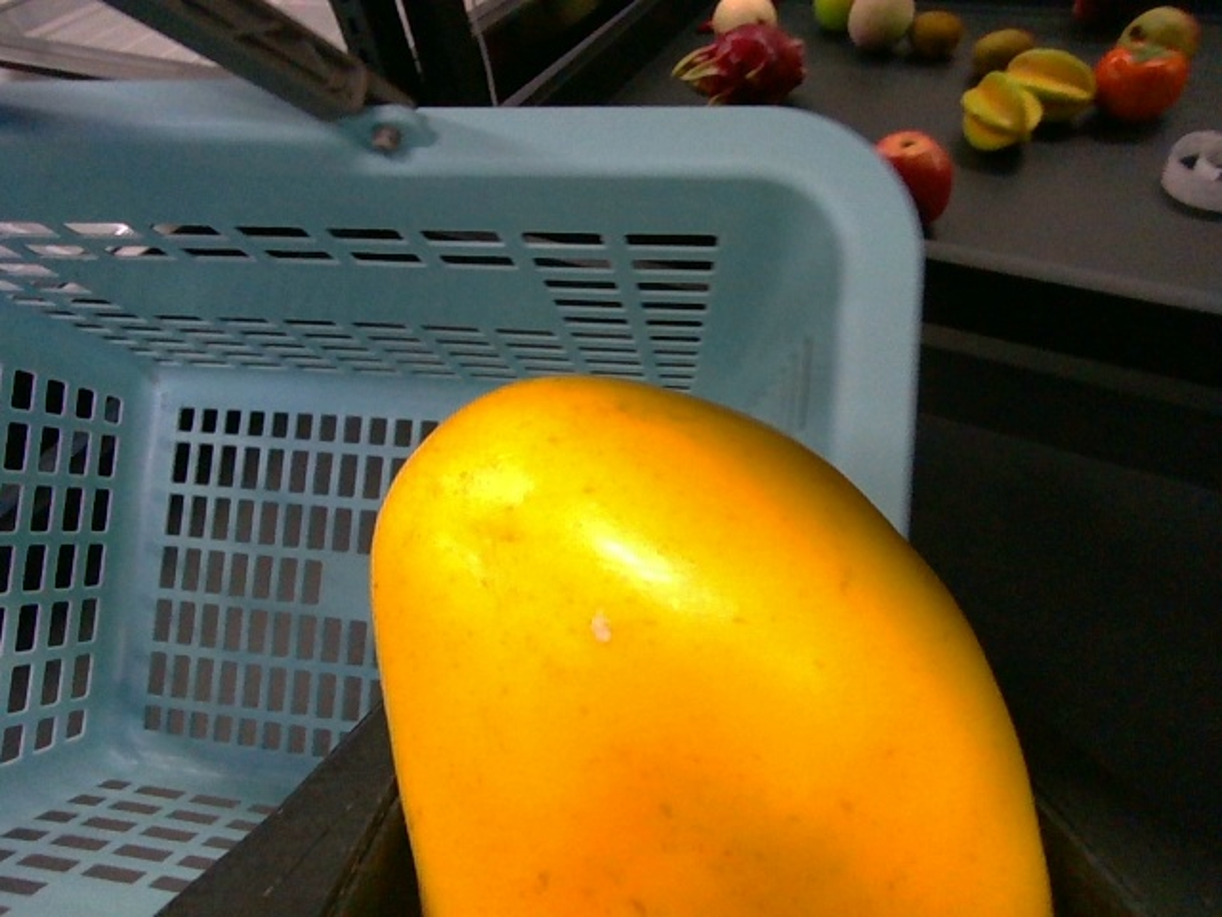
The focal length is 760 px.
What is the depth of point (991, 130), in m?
0.815
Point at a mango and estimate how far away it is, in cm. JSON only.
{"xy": [688, 669], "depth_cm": 6.0}
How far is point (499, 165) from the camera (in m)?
0.189
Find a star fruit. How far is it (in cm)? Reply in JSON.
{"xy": [1022, 106], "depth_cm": 80.8}
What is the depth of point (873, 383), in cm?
16.5
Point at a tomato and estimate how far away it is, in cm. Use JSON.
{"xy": [1144, 79], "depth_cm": 80.4}
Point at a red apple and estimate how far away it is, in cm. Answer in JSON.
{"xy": [921, 170], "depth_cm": 72.3}
